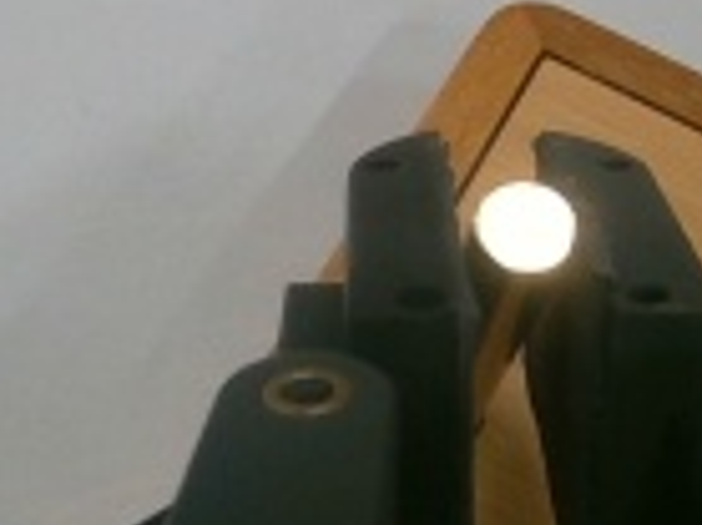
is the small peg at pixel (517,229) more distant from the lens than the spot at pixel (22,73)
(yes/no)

No

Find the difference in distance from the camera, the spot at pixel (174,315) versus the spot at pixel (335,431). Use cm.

Around 6.2 centimeters

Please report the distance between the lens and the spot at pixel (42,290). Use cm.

Around 13.1 centimeters

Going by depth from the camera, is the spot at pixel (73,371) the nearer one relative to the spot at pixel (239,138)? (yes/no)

Yes

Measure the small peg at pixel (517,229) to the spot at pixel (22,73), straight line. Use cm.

Around 8.1 centimeters

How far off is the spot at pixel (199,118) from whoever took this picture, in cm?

Around 14.8 centimeters

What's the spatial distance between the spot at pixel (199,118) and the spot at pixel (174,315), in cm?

Around 2.9 centimeters

